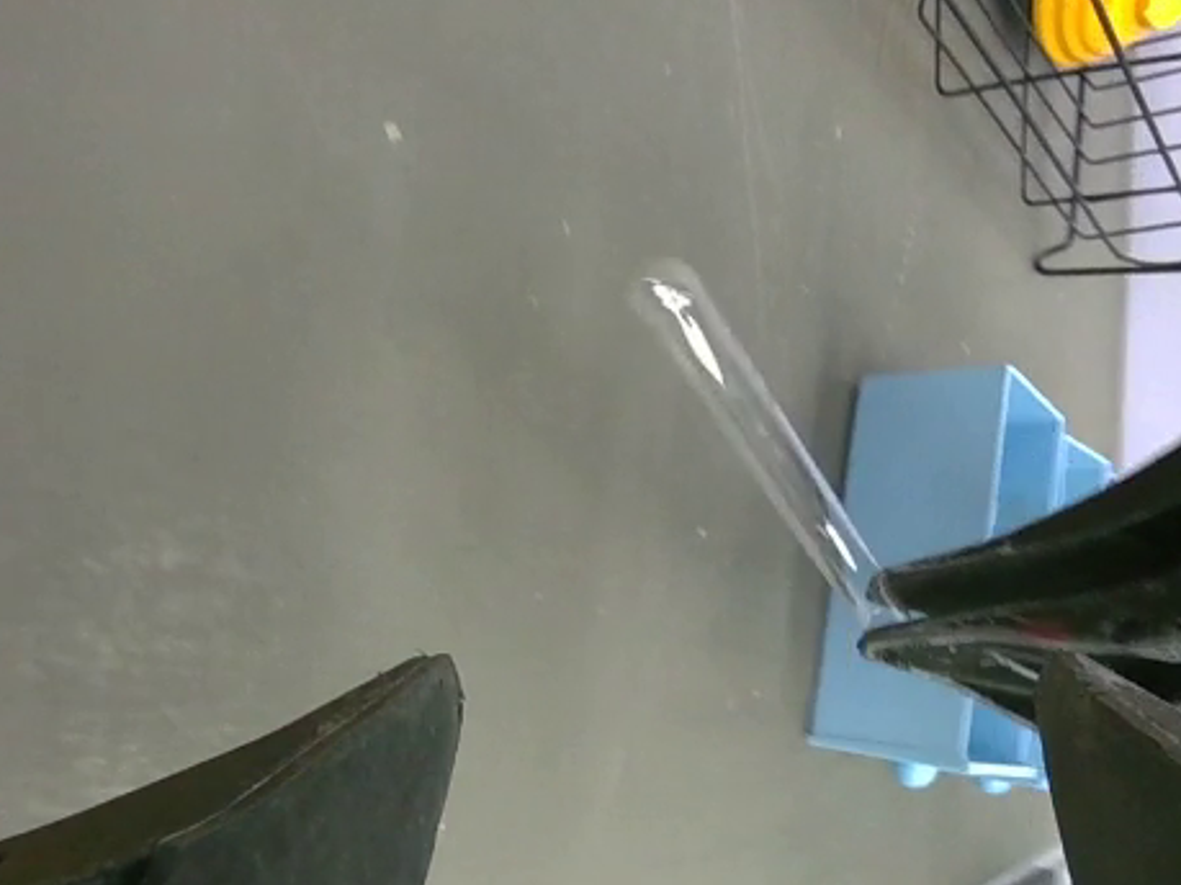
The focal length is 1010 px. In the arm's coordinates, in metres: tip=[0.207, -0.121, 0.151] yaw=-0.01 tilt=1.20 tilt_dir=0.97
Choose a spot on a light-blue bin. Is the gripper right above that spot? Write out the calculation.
Light-blue bin: at (961, 454)
Spot straight below the gripper: (256, 639)
Gap right in the picture: about 0.269 m
Gap up in the picture: about 0.062 m
Picture right, in the arm's axes = (cos(yaw), sin(yaw)) = (cos(-0.01), sin(-0.01)) = (1.000, -0.010)
Picture up, in the arm's axes = (-sin(yaw), cos(yaw)) = (0.010, 1.000)
Move = gap right * picture right + gap up * picture up = 0.269 * (1.000, -0.010) + 0.062 * (0.010, 1.000) = (0.270, 0.059) m
New position = tip + move = (0.207, -0.121) + (0.270, 0.059) = (0.477, -0.062) m
Distance to move = sqrt(0.270^2 + 0.059^2) = 0.276 m
Lined up (within 0.02 m)? 0.276 >= 0.02, so no
